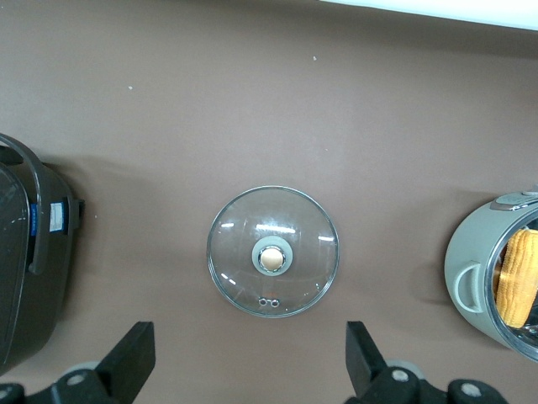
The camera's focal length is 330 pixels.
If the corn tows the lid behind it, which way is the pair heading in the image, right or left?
right

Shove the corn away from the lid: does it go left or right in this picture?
right

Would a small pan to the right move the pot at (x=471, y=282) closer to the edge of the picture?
no

